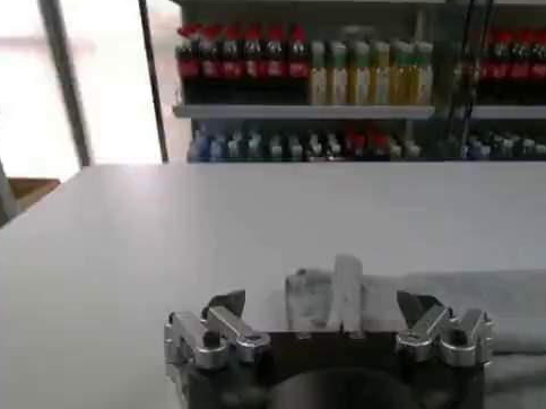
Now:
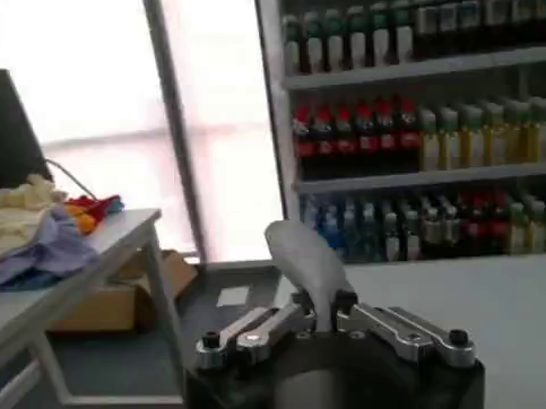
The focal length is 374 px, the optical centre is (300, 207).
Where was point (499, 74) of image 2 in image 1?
[398, 18]
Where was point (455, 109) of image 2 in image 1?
[345, 43]
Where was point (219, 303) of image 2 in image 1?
hidden
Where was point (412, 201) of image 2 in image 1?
[298, 136]
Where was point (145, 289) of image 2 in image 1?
hidden
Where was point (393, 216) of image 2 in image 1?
[279, 149]
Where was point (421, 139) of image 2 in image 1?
[309, 70]
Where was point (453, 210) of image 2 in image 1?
[337, 148]
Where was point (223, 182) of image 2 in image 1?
[113, 106]
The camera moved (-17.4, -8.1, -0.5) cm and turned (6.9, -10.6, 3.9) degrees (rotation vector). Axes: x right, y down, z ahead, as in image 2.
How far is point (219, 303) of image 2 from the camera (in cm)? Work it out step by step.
Same point in image 1: hidden, so can't triangulate
Estimated depth ≈ 190.3 cm
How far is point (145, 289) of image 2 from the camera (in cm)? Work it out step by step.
Same point in image 1: hidden, so can't triangulate
Estimated depth ≈ 176.0 cm
